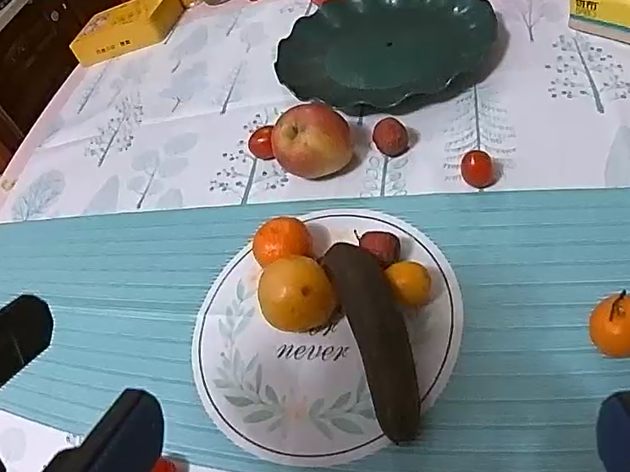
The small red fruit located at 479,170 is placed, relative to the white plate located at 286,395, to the right in this shot.
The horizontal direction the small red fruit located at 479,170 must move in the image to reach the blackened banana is left.
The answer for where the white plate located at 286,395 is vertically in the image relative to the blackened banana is down.
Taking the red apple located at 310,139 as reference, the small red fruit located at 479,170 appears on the right side in the photo.
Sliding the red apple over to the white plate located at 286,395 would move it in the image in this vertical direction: down.
